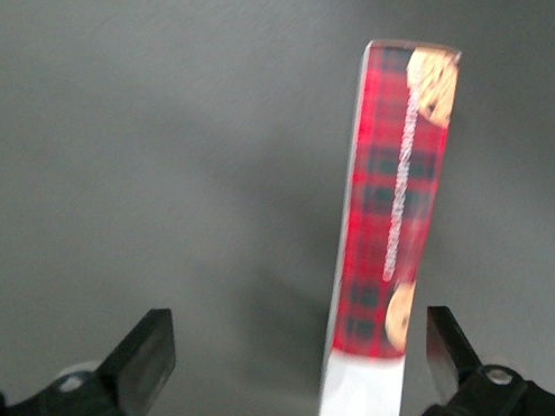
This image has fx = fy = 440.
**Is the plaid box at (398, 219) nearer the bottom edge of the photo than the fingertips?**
no

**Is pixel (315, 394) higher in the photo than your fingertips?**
no

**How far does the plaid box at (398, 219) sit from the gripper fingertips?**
about 0.065 m

